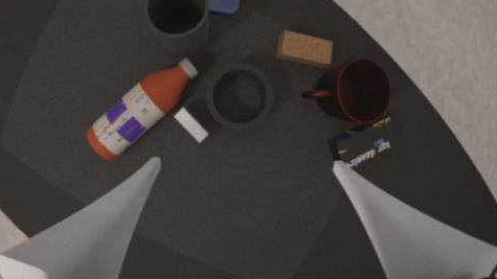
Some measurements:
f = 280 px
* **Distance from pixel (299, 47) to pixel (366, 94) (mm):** 138 millimeters
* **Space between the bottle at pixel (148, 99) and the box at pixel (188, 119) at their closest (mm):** 10 millimeters
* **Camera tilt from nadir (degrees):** 10°
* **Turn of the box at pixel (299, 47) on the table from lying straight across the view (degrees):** 9°
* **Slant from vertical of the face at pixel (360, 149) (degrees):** 90°
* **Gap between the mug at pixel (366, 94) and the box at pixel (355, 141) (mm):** 22 millimeters
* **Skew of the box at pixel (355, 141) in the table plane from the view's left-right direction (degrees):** 21°
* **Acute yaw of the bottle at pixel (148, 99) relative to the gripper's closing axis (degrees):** 41°
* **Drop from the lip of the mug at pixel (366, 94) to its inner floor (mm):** 90 millimeters
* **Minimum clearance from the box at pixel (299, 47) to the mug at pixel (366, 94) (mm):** 6 millimeters
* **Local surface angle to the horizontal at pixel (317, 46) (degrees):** 0°
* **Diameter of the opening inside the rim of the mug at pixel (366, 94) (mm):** 87 millimeters
